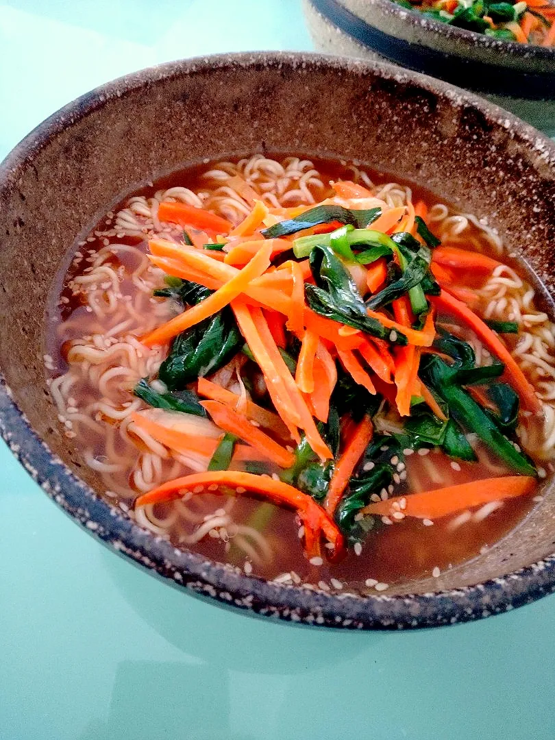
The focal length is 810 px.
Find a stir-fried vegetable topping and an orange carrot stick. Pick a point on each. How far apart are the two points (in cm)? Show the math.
Stir-fried vegetable topping: pixel (329, 364), depth ≈ 26.2 cm
Orange carrot stick: pixel (255, 486), depth ≈ 24.9 cm
Gap across the image ≈ 4.5 cm
Depth gap = 26.2 - 24.9 = 1.3 cm
Straight-line distance = sqrt(gap across the image^2 + depth gap^2) = sqrt(4.5^2 + 1.3^2) = 4.7 cm
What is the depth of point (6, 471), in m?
0.274
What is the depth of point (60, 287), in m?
0.294
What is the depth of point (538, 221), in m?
0.324
